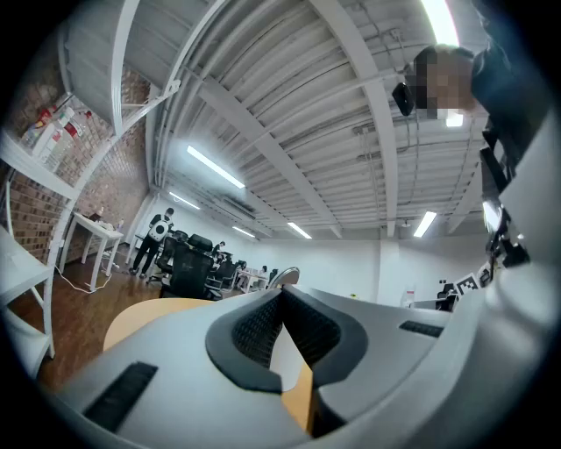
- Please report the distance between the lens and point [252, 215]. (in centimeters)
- Roughly 458.3 cm.
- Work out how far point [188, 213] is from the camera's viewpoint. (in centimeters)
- 430.2 cm.
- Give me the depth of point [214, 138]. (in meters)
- It's roughly 2.039 m from the lens.
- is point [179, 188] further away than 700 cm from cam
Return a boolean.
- false
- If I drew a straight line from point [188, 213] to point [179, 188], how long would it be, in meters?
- ~0.953 m
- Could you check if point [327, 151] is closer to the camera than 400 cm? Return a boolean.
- true
